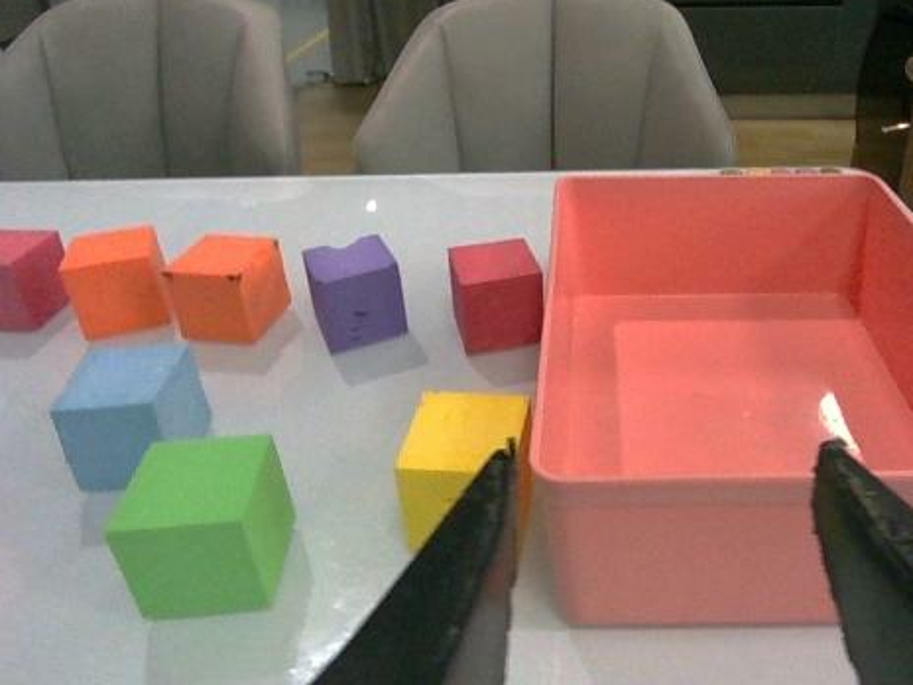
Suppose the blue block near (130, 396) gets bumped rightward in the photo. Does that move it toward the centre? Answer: yes
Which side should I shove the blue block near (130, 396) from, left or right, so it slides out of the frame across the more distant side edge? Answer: left
